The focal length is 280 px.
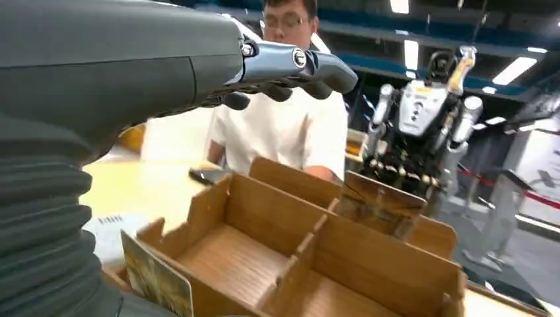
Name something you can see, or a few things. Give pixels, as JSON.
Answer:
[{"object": "card", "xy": [156, 283]}]

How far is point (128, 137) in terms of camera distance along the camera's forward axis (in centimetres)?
70.2
